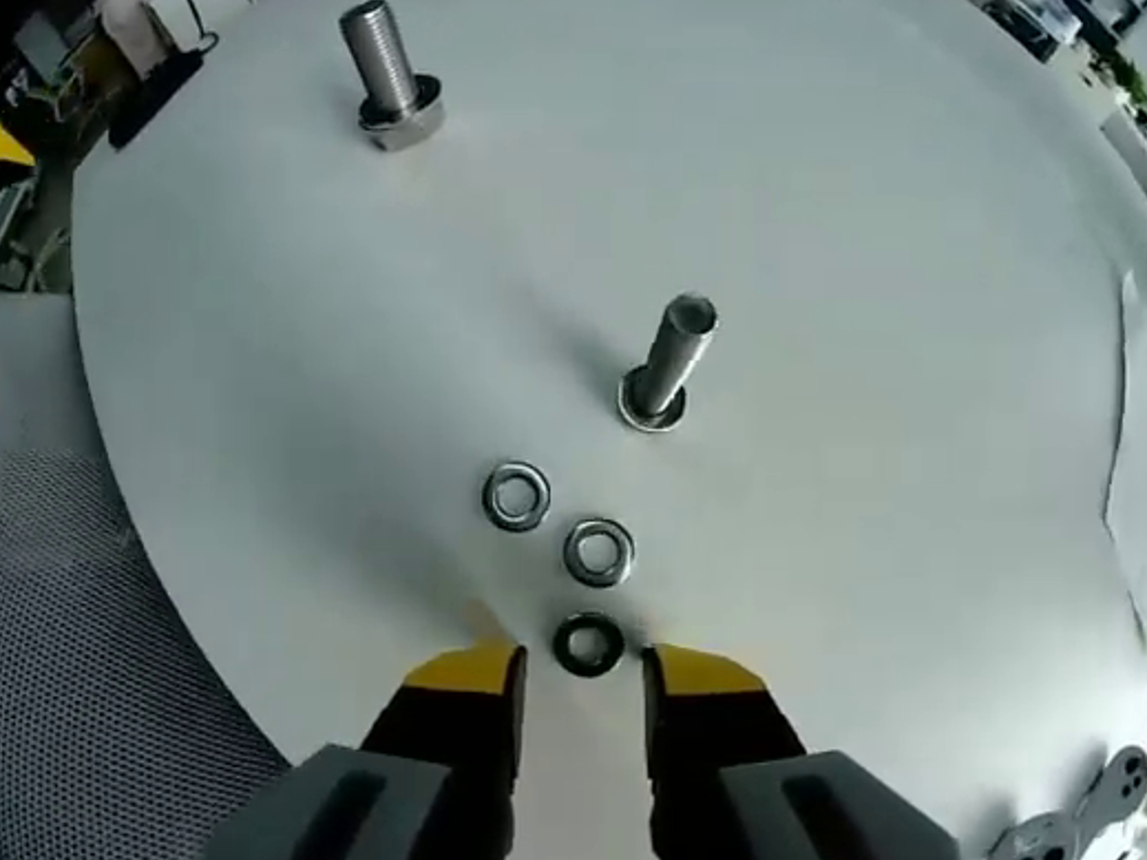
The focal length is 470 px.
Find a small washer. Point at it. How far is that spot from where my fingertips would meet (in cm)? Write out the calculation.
Where the fingertips would meet: pixel (604, 636), depth ≈ 12.8 cm
Small washer: pixel (511, 472), depth ≈ 13.2 cm
Forward = object depth − fingertip depth = 13.2 − 12.8 = 0.4 cm
Right of the fingertips ≈ -2.7 cm
Down from the fingertips ≈ -4.8 cm
Straight-line distance = √(forward² + right² + down²) = √(0.4² + (-2.7)² + (-4.8)²) = 5.5 cm
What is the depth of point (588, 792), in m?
0.116
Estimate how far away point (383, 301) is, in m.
0.144
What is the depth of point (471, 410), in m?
0.137
